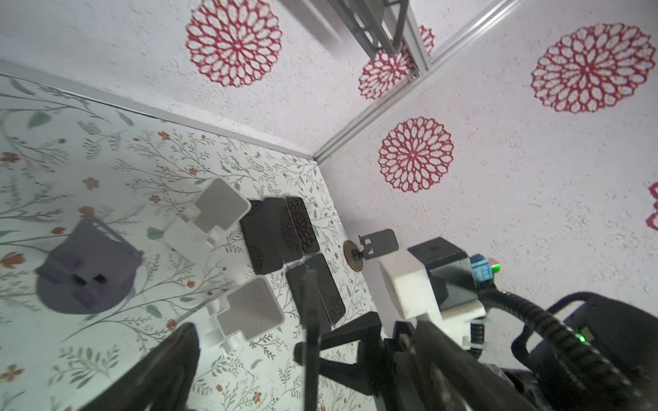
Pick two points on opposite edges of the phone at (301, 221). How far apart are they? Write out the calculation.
Actual size ≈ 14.3 cm
Endpoints: (293, 197), (312, 253)
Size in the image = √((312 − 293)² + (253 − 197)²) = 59 px
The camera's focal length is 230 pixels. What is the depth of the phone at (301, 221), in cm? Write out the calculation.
Distance = focal length × actual size ÷ size in the image = 230 × 14.3 ÷ 59 = 55.7 cm
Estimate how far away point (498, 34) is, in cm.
56.6
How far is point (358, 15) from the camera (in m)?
0.342
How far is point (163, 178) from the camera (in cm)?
38.1
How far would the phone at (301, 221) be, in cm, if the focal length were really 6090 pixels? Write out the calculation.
Distance = focal length × actual size ÷ size in the image = 6090 × 14.3 ÷ 59 = 1476.1 cm
